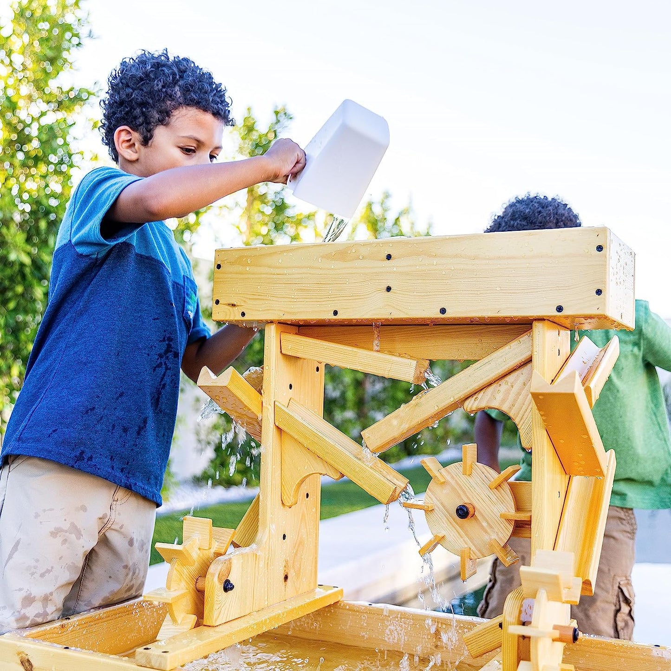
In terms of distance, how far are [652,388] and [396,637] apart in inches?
45.8

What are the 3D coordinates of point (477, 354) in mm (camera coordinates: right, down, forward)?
(234, 31, 1191)

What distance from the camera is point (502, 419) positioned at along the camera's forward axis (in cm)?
231

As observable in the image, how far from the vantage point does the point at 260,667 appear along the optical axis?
125cm

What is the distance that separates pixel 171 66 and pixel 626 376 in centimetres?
142

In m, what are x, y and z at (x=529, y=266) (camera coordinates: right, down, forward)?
(0.29, -0.10, 1.07)

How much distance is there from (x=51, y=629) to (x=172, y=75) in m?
1.05

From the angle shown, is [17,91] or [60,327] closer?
[60,327]

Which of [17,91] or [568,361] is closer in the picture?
[568,361]

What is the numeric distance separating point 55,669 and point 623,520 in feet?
4.98

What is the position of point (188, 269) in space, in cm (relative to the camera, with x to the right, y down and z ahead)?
(-32, -14, 158)

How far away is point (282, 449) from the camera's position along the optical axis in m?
1.30

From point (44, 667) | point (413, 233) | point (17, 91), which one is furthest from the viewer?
point (413, 233)

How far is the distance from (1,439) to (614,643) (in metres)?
2.78

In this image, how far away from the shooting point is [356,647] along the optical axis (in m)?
1.37

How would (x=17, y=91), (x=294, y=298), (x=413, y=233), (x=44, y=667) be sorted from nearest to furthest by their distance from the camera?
(x=44, y=667) < (x=294, y=298) < (x=17, y=91) < (x=413, y=233)

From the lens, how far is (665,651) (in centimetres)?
114

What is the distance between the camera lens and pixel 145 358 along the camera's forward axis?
1.37m

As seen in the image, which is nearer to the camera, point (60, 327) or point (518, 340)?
point (518, 340)

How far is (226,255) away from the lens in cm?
133

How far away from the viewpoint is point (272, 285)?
128cm

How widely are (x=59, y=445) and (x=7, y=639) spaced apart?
0.31 meters

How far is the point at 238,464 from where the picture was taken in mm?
5844
